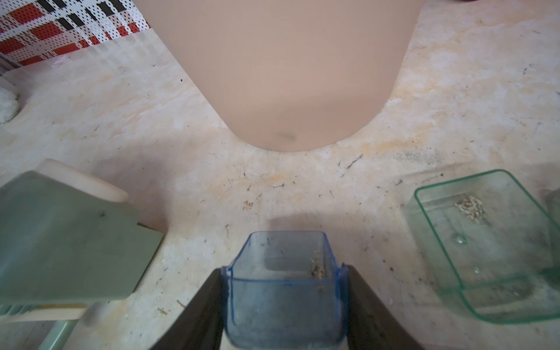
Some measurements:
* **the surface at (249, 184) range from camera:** 7.0 in
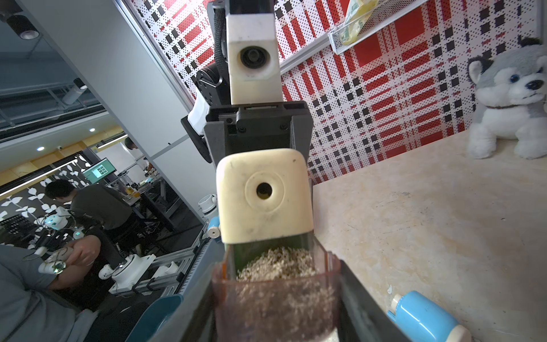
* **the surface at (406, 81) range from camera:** 24.0 in
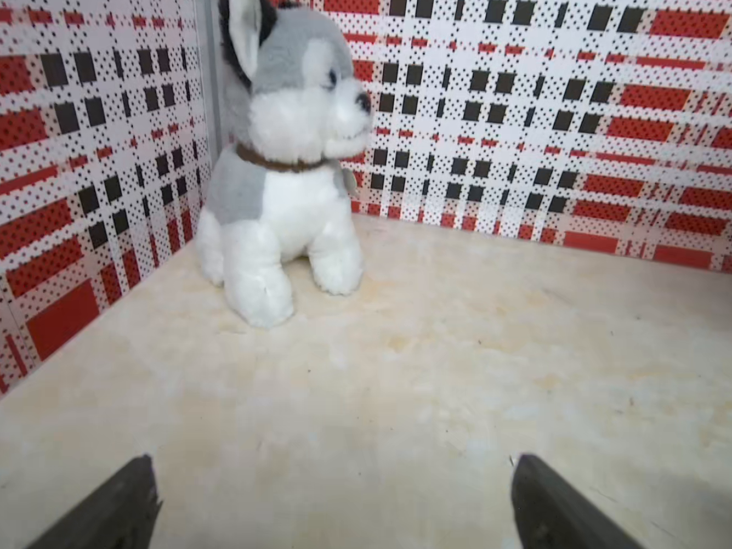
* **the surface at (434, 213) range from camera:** 22.0 in
